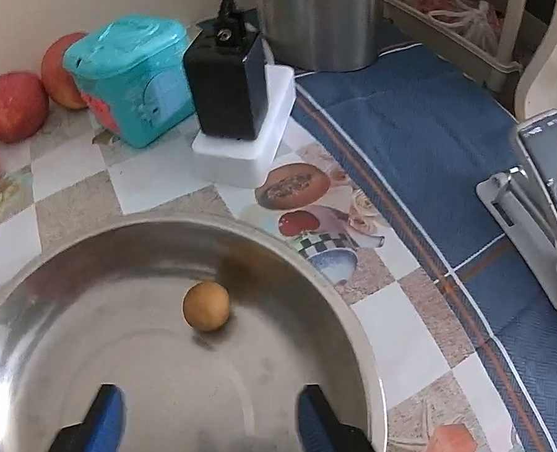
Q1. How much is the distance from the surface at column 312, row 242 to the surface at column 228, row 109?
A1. 9.6 cm or so.

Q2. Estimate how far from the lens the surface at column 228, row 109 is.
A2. 22.4 cm from the camera.

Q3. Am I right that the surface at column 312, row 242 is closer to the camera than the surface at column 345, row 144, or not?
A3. Yes.

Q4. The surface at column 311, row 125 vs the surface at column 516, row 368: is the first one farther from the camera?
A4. Yes.

